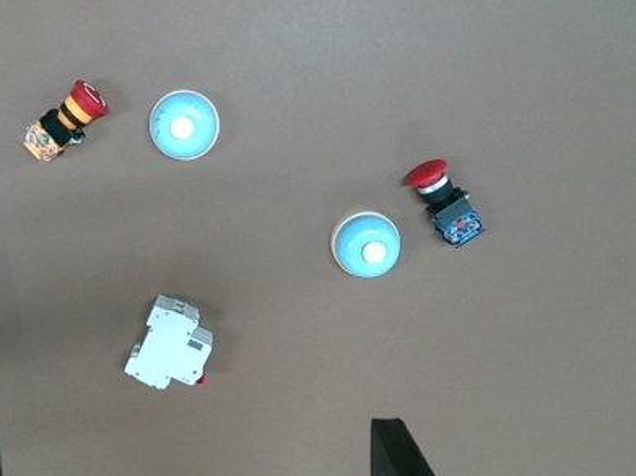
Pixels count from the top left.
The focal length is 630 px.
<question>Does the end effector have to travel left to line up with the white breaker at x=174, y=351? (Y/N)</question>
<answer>Y.</answer>
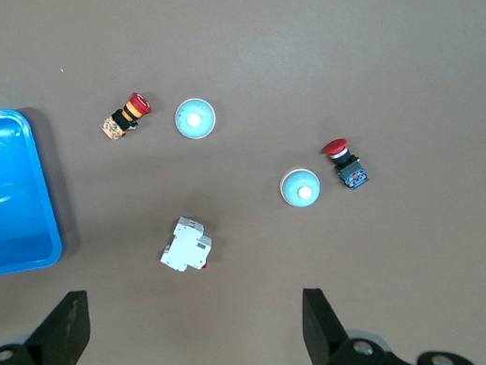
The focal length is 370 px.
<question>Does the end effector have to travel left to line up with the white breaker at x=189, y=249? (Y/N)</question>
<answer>Y.</answer>
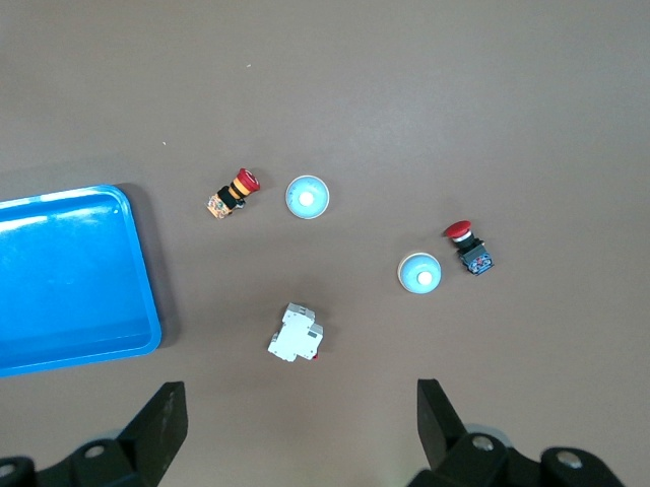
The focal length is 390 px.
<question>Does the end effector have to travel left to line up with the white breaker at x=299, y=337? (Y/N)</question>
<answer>Y.</answer>
